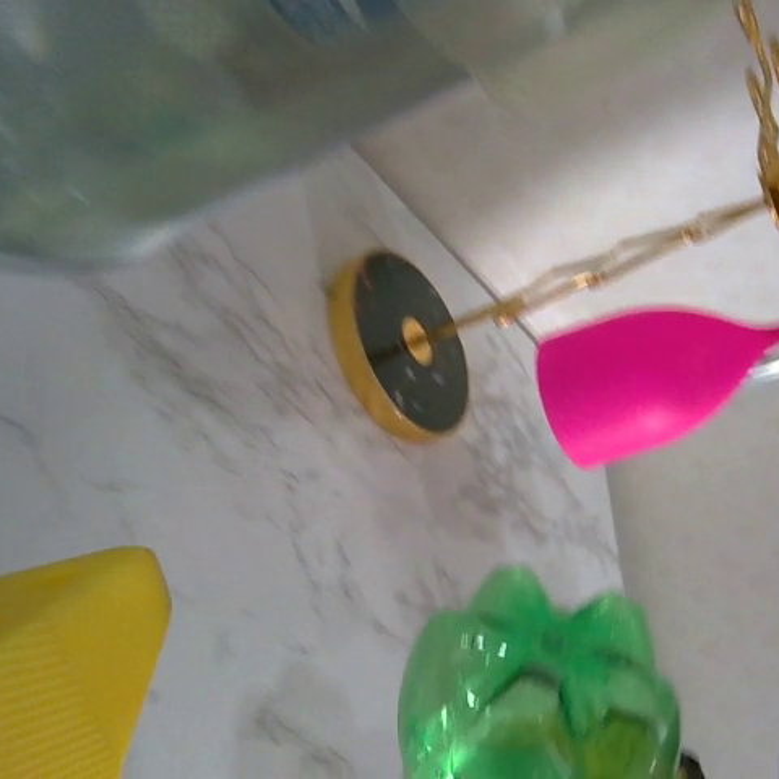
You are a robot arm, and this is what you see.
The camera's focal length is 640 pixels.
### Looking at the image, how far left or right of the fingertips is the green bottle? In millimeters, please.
8 millimetres right

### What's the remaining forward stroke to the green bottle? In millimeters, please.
16 millimetres

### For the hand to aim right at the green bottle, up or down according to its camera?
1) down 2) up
1

